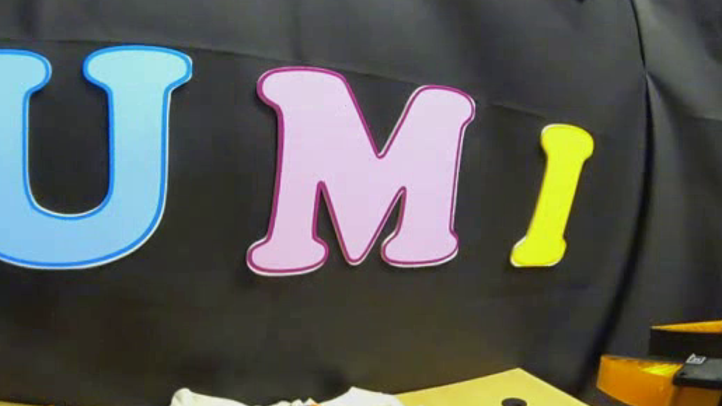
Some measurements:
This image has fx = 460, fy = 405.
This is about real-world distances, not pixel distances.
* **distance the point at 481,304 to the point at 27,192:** 751 mm
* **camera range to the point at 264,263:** 579 mm
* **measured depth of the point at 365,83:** 585 mm
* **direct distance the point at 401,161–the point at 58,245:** 476 mm
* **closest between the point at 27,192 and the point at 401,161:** The point at 27,192
